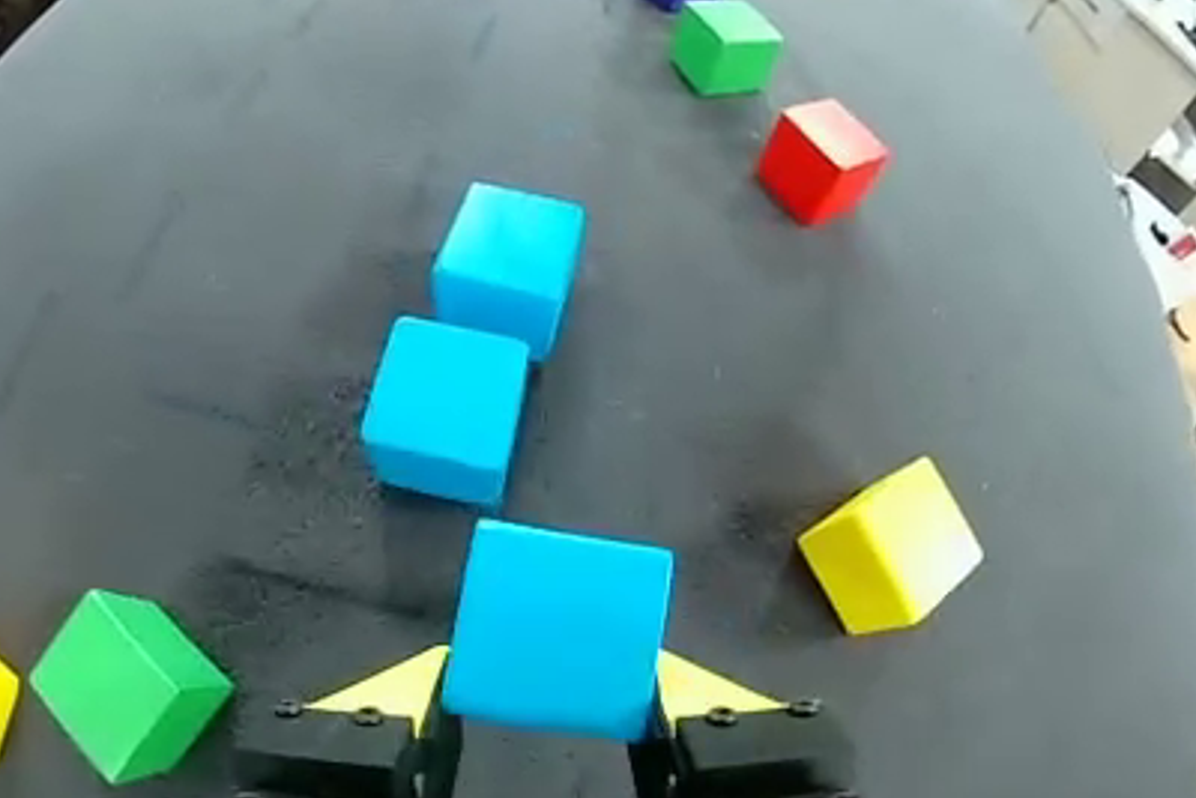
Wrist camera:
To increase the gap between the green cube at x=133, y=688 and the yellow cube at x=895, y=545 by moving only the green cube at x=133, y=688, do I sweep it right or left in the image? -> Left.
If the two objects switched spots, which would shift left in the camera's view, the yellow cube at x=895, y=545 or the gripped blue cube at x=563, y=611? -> The yellow cube.
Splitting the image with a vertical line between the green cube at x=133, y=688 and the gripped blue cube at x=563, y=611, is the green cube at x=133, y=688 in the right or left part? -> Left.
